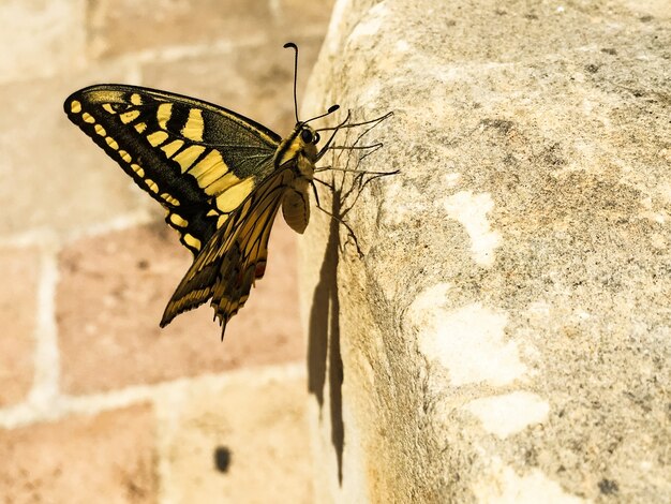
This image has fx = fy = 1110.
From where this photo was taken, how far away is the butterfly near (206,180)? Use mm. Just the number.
209
